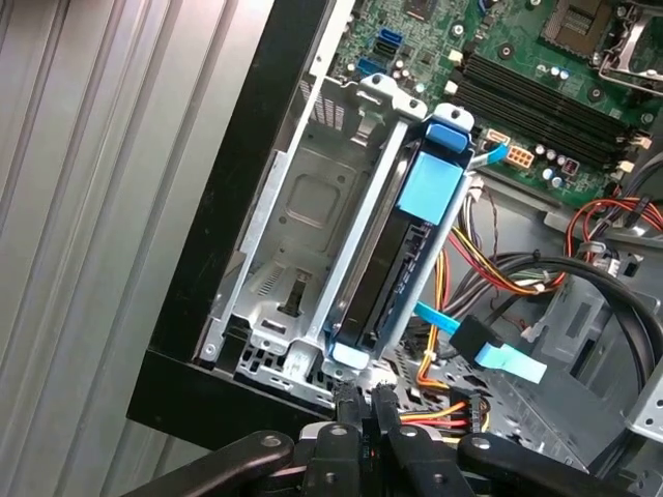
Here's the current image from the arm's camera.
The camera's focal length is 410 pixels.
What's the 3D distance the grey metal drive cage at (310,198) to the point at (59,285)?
22.7 centimetres.
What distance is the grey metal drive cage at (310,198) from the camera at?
33.3 centimetres.
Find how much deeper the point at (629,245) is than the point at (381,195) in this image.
9.2 centimetres.
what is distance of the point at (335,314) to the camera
19.7 centimetres.
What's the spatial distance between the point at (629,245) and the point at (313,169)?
23.3 centimetres.
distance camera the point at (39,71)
31.8 centimetres.
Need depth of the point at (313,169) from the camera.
32.9 centimetres.
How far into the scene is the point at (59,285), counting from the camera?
34.7 centimetres.
